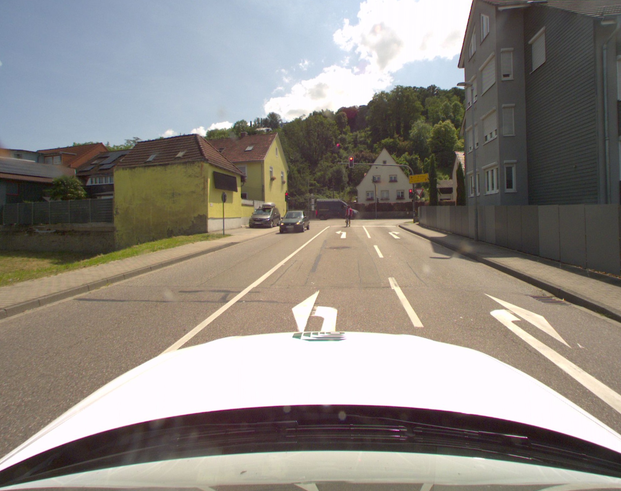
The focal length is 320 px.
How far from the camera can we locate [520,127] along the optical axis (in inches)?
566

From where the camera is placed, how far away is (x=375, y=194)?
4848 centimetres

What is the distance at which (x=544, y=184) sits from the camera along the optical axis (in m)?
13.3

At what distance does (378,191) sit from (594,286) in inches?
1968

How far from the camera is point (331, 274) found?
760 centimetres

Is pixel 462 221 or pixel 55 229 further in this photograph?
pixel 55 229

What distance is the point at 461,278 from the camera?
716cm

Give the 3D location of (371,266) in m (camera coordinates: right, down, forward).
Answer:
(1.63, 0.53, 8.66)

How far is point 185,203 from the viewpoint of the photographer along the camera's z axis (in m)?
20.9

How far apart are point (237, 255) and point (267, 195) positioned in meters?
21.1

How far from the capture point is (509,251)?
10141 millimetres

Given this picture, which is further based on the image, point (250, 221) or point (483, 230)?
point (250, 221)

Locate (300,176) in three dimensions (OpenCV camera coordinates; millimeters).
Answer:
(-2202, -14314, 65739)

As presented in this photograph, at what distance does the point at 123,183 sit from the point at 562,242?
2510cm

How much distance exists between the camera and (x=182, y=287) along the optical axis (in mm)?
6608

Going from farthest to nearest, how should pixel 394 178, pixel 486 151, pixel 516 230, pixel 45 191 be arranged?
pixel 394 178 > pixel 45 191 > pixel 486 151 > pixel 516 230

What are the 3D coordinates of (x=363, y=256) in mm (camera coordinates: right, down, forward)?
(1712, 316, 10428)

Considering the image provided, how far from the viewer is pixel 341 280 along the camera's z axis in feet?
23.2

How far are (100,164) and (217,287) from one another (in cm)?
4078

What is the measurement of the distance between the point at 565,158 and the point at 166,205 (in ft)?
71.3

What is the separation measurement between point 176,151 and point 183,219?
16.9ft

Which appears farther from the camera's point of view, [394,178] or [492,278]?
[394,178]

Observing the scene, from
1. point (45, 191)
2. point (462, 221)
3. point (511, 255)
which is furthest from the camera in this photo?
point (45, 191)
